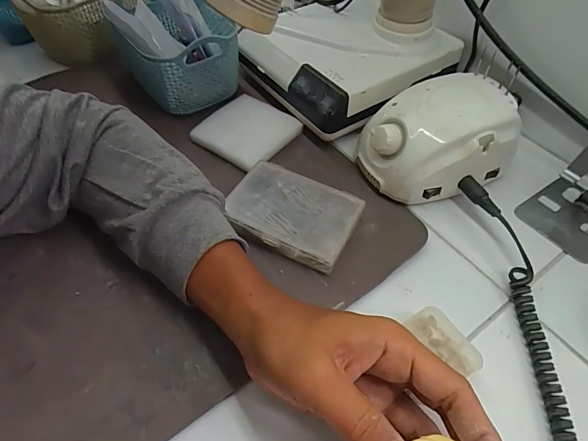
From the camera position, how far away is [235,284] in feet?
0.85

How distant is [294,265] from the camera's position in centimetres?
33.6

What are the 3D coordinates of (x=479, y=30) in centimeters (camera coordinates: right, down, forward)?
(20.7, -21.2, 41.7)

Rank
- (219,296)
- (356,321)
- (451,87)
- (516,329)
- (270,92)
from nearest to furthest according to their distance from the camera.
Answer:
(356,321) → (219,296) → (516,329) → (451,87) → (270,92)

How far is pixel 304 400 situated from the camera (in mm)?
201

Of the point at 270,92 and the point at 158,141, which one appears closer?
the point at 158,141

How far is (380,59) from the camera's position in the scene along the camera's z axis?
0.42 meters

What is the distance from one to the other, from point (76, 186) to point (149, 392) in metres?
0.18

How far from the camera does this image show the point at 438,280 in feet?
1.07

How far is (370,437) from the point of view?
0.649 feet

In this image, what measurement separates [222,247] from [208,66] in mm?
249

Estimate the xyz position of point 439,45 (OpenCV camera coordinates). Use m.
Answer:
(0.168, -0.203, 0.433)

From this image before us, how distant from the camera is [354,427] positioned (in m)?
0.20

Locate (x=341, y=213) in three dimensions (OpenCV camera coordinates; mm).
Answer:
(44, -7, 344)

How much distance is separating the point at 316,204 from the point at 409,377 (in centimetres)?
17.9

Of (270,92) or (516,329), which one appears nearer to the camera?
(516,329)

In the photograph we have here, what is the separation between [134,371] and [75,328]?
2.66 inches

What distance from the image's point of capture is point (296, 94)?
1.395 feet

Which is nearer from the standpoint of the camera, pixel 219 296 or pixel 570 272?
pixel 219 296

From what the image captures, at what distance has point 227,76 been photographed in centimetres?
45.2

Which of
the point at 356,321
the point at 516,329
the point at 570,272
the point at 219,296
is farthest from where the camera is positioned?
the point at 570,272

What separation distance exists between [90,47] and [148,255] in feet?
1.19

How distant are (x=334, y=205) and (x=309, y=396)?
0.19 m
